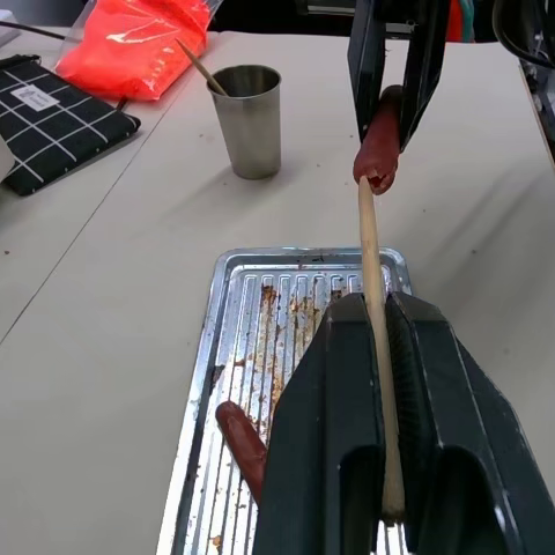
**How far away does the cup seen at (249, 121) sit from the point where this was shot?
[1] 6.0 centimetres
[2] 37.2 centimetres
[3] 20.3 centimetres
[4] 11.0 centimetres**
[2]

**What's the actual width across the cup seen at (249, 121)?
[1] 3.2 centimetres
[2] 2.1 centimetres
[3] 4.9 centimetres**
[3]

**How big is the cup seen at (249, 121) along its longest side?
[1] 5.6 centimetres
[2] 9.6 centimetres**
[2]

